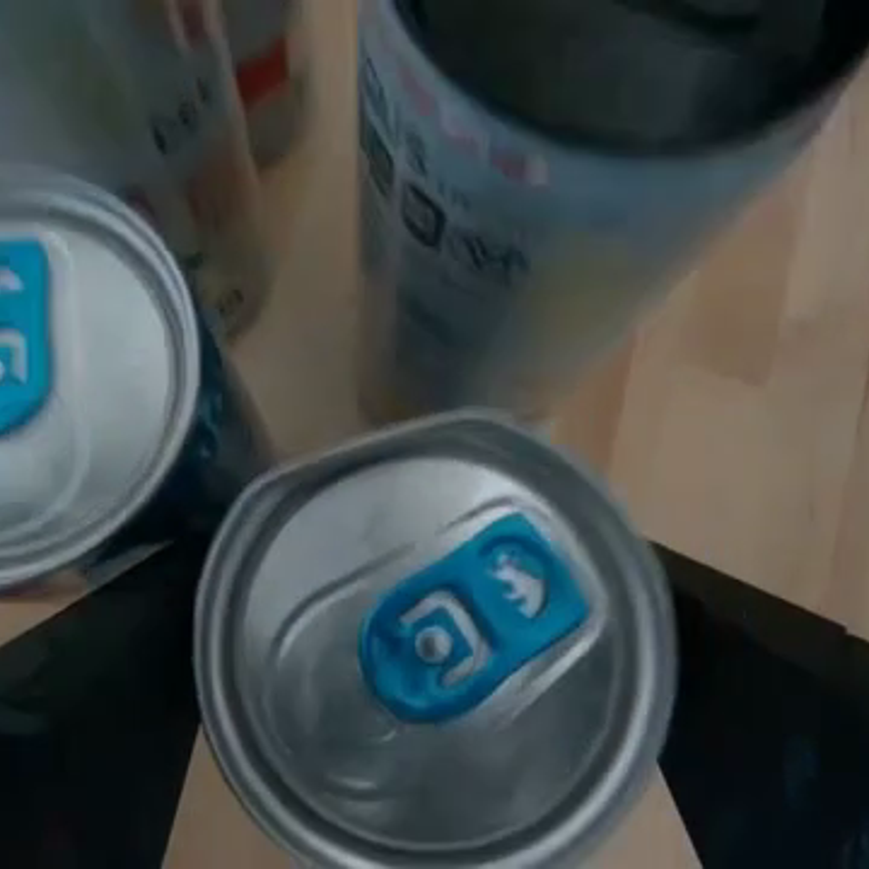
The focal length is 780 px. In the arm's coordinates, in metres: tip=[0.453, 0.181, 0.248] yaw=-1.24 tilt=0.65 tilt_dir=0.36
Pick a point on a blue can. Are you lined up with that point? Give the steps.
Blue can: pixel (428, 640)
Going straight down, the gripper lands at: (434, 578)
Error right in the picture ≈ -0.002 m
Error up in the picture ≈ -0.010 m
Picture right, in the arm's axes = (cos(yaw), sin(yaw)) = (cos(-1.24), sin(-1.24)) = (0.325, -0.946)
Picture up, in the arm's axes = (-sin(yaw), cos(yaw)) = (0.946, 0.325)
Move = error right · picture right + error up · picture up = -0.002 · (0.325, -0.946) + (-0.010) · (0.946, 0.325) = (-0.010, -0.001) m
Goal = tip + move = (0.453, 0.181) + (-0.010, -0.001) = (0.443, 0.180) m
Distance to move = √((-0.010)² + (-0.001)²) = 0.010 m
Lined up (within 0.02 m)? 0.010 < 0.02, so yes
